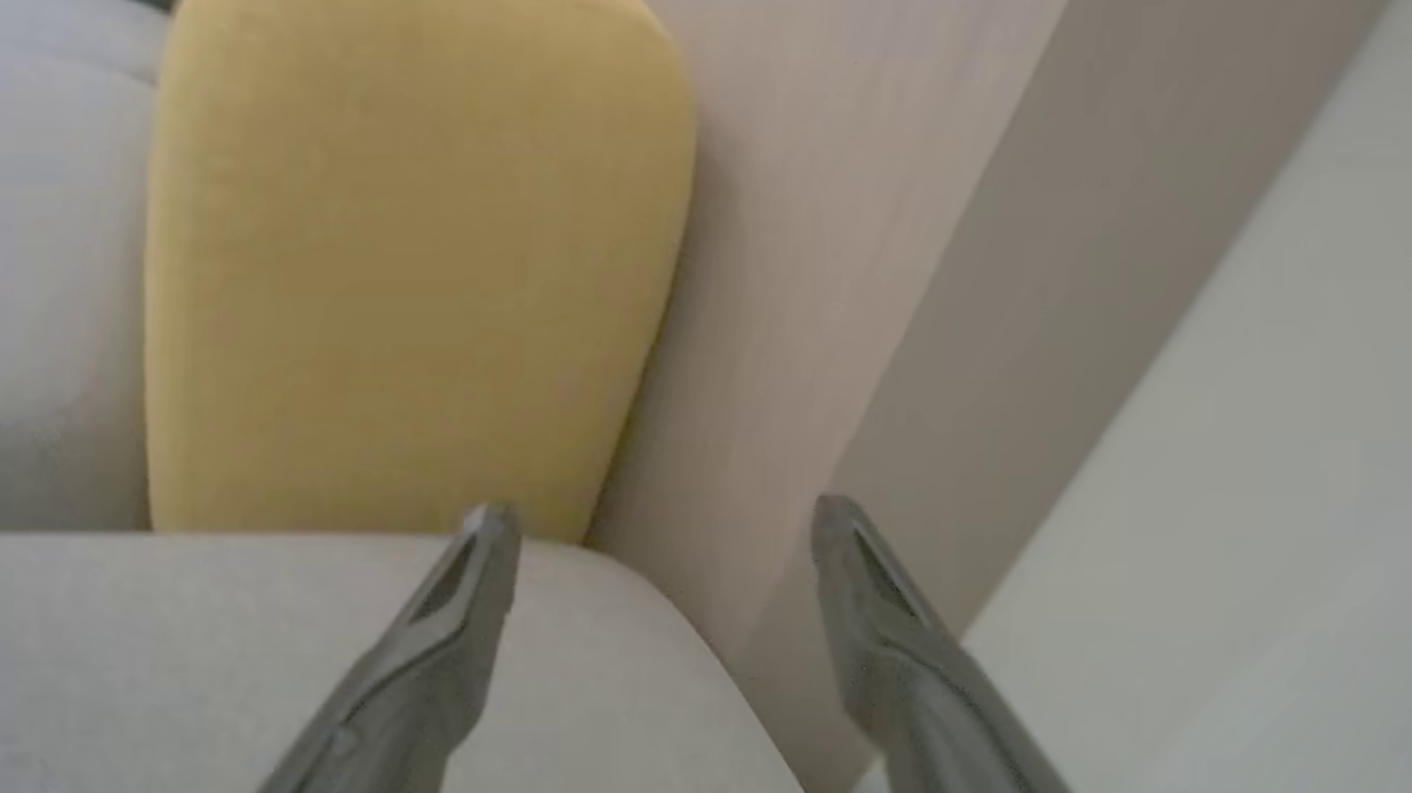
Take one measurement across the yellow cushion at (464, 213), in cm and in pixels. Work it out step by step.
Physical size ≈ 29.0 cm
Opposite edges: (150, 202), (682, 221)
Size in the image = √((682 − 150)² + (221 − 202)²) = 532 px
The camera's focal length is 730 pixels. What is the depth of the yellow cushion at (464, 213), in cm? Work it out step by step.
Depth = focal length × physical size / size in the image = 730 × 29.0 / 532 = 39.8 cm
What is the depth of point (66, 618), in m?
0.287
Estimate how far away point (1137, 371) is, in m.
0.411
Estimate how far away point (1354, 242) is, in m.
0.347
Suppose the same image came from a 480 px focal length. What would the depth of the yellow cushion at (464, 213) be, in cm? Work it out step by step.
Depth = focal length × physical size / size in the image = 480 × 29.0 / 532 = 26.2 cm
